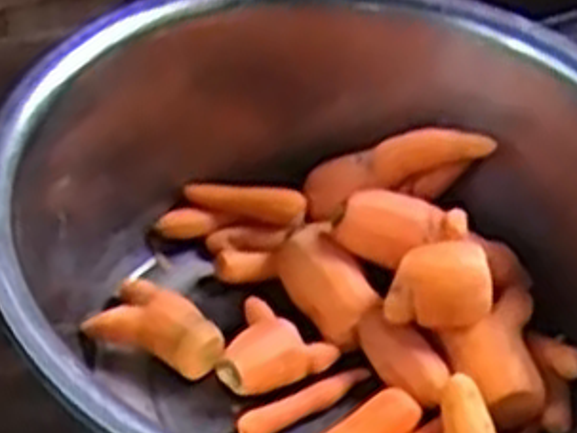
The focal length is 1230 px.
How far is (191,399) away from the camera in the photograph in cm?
58.5

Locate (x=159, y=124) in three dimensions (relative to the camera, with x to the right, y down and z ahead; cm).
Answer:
(-6.4, -4.5, 61.1)

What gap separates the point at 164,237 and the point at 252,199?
50 mm

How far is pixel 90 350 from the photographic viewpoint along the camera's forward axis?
0.600 m

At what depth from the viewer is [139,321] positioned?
0.588 m

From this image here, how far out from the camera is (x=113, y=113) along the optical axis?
1.927 feet

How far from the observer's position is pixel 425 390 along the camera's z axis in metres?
0.592

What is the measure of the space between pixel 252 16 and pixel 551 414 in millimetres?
237

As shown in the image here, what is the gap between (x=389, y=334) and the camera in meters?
0.592

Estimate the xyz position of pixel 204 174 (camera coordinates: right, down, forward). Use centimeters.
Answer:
(-4.5, -2.2, 66.2)

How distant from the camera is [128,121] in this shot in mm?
596

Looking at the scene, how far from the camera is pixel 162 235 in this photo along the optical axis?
64.7 centimetres

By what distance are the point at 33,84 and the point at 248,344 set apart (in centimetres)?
15.5

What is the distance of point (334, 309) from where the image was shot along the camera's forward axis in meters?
0.594

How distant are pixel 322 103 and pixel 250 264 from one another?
10.1 cm

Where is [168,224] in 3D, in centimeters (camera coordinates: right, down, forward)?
(-6.3, 0.4, 64.6)
